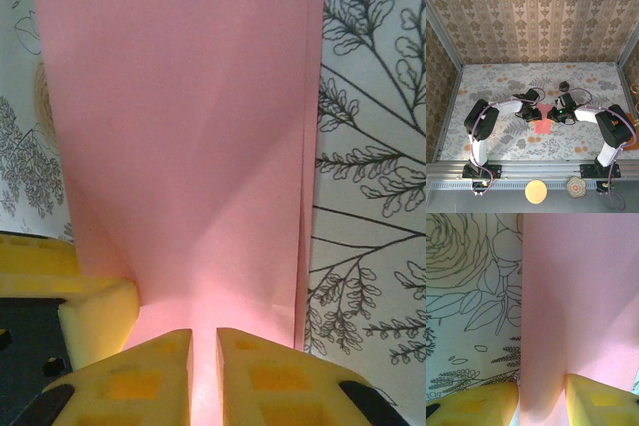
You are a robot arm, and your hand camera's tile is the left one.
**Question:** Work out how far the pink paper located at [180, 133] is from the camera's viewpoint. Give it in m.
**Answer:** About 0.103m.

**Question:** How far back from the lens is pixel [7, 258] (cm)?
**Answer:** Approximately 13.8cm.

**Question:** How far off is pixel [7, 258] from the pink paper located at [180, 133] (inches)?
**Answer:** About 3.6in apart.

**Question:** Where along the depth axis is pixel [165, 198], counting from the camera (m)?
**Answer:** Maybe 0.113m.

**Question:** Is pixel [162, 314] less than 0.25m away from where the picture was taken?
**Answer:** Yes.

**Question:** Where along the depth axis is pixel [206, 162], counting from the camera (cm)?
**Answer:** I'd say 10.0cm.

